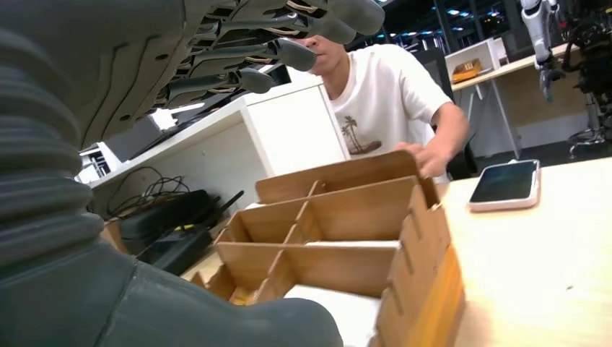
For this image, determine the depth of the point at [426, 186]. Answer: 22.1 centimetres.
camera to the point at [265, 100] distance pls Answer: 47.5 centimetres.
